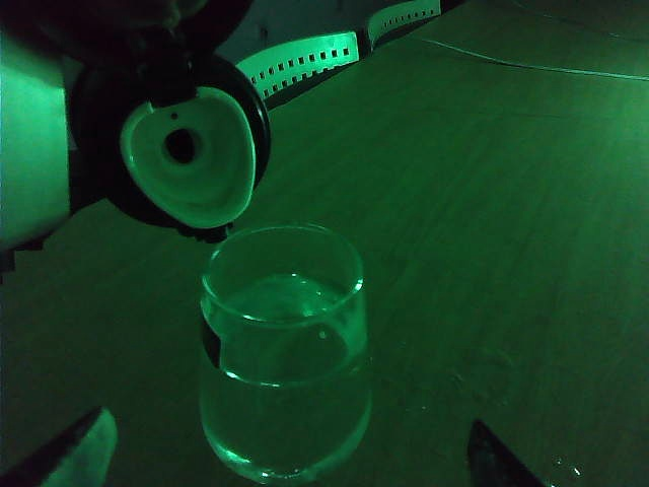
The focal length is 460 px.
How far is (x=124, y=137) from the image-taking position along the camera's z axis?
14.5 cm

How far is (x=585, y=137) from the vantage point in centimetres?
81.3

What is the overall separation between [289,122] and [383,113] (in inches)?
7.29

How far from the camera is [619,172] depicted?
711 millimetres

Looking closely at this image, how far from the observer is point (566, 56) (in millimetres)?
1213

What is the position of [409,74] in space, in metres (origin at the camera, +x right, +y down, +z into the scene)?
(0.184, -0.390, 1.078)

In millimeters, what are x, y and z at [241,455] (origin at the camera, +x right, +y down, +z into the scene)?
(-36, 86, 188)

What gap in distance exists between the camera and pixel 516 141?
31.34 inches

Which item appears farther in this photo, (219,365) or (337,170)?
(337,170)

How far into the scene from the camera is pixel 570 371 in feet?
1.353

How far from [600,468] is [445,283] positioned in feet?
0.705

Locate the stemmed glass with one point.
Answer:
(285,346)

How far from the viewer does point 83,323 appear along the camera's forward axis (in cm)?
44.8

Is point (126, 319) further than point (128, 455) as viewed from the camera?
Yes

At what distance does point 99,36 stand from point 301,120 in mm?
749

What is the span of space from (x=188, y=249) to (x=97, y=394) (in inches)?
7.81

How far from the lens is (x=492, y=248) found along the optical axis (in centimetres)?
55.3

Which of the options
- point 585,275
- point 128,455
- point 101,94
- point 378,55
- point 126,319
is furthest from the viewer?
point 378,55
